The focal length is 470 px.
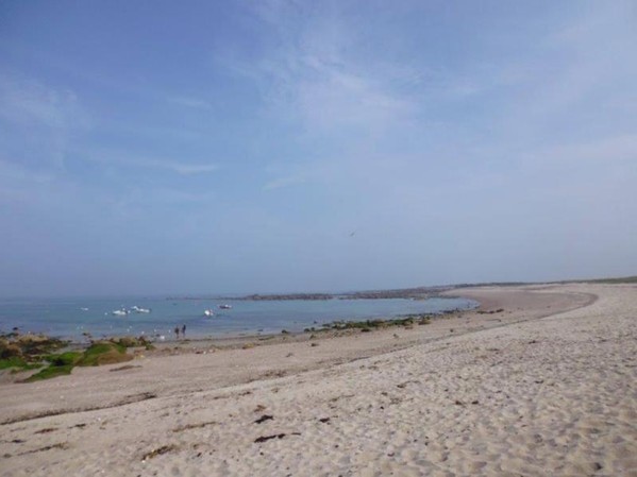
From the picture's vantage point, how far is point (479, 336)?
19.3 meters

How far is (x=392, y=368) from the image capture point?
1357 centimetres

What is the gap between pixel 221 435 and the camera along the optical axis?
890 cm

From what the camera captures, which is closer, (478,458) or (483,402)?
(478,458)

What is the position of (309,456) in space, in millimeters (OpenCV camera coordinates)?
(-131, 3367, 7275)

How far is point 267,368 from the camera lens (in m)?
18.0

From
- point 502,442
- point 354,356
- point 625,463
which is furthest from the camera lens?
point 354,356

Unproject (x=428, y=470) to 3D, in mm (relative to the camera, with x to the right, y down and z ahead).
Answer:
(1436, 3044, 6187)

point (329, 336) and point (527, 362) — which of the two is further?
point (329, 336)

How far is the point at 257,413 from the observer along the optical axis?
1000 cm

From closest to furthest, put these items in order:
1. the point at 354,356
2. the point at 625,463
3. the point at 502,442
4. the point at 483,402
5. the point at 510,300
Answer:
1. the point at 625,463
2. the point at 502,442
3. the point at 483,402
4. the point at 354,356
5. the point at 510,300

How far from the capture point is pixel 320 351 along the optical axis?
22.5 meters

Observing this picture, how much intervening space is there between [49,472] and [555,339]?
14619 mm

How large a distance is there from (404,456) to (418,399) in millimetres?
3013

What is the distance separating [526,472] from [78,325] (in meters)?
53.7

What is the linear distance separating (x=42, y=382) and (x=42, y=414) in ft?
19.2

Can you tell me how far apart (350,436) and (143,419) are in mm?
5481

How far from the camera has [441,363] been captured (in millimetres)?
13400

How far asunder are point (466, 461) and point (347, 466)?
5.37ft

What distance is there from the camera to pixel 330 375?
13.7 metres

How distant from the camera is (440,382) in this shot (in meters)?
10.9

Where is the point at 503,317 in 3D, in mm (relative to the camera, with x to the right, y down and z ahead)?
(13739, 5864, 35044)

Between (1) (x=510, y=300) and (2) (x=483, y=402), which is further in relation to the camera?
(1) (x=510, y=300)
